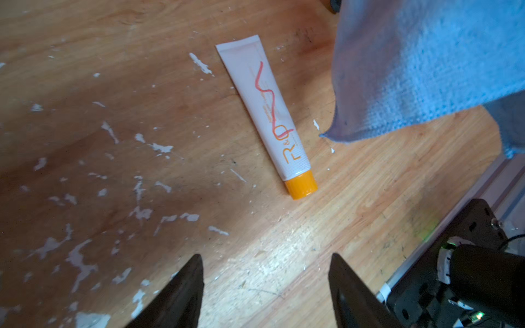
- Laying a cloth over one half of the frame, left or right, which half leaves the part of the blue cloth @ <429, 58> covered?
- Right
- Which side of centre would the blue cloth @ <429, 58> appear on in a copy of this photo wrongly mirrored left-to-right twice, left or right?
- Right
